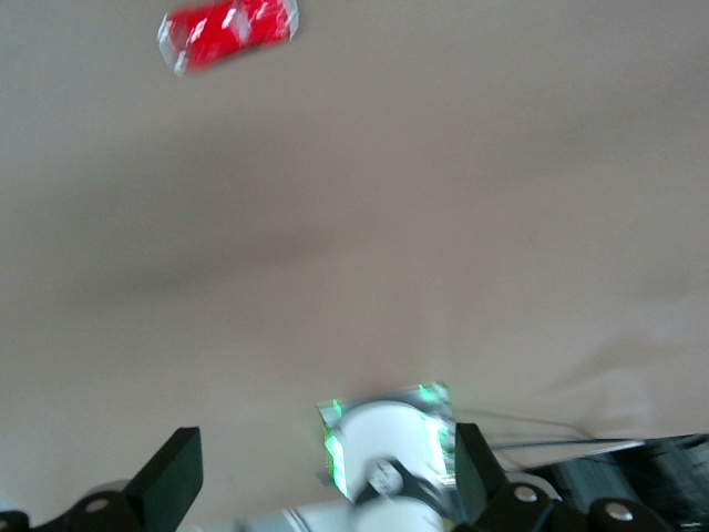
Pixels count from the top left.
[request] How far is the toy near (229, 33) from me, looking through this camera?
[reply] 37.4 cm.
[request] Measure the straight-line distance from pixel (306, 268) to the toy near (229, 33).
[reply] 25.3 cm.
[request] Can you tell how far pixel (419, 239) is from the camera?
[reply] 50.1 cm.
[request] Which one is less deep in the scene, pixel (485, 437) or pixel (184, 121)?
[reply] Pixel (184, 121).
